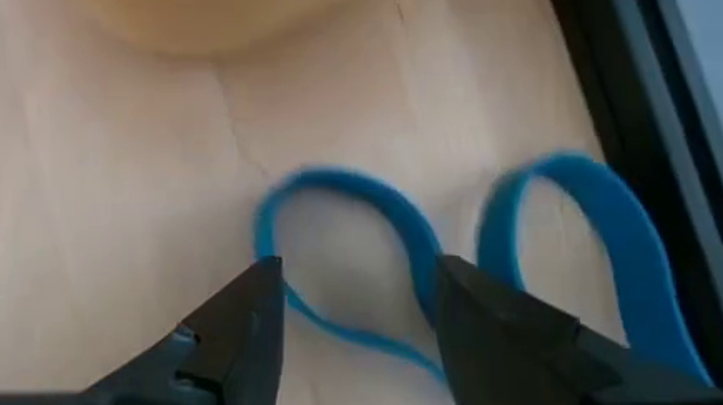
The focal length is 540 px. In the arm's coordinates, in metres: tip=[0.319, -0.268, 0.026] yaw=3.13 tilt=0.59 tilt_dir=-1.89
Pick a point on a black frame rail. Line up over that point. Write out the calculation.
Black frame rail: at (675, 80)
Spot straight below the gripper: (318, 292)
Offset right in the picture: about 0.092 m
Offset up in the picture: about 0.056 m
Picture right, in the arm's axes = (cos(yaw), sin(yaw)) = (cos(3.13), sin(3.13)) = (-1.000, 0.012)
Picture up, in the arm's axes = (-sin(yaw), cos(yaw)) = (-0.012, -1.000)
Move = offset right * picture right + offset up * picture up = 0.092 * (-1.000, 0.012) + 0.056 * (-0.012, -1.000) = (-0.093, -0.055) m
New position = tip + move = (0.319, -0.268) + (-0.093, -0.055) = (0.226, -0.323) m
Distance to move = sqrt((-0.093)^2 + (-0.055)^2) = 0.108 m
Lined up to begin with (within 0.02 m)? 0.108 >= 0.02, so no
